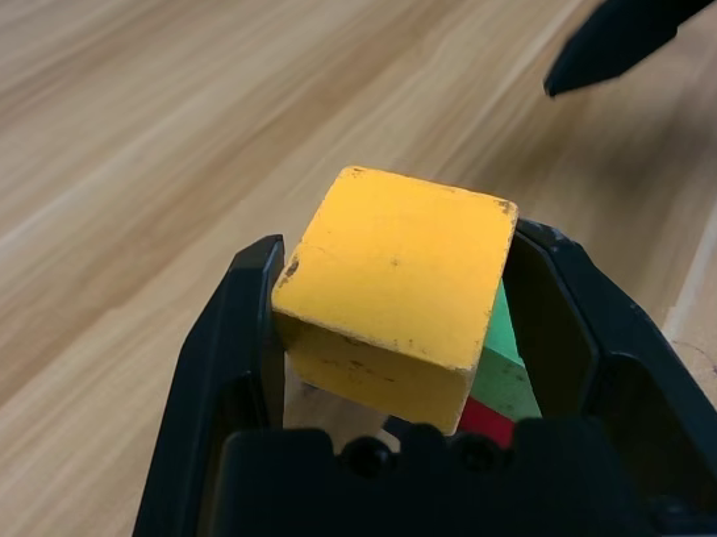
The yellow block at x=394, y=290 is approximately 1.5 inches in width.
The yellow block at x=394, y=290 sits 3.8 inches from the camera.
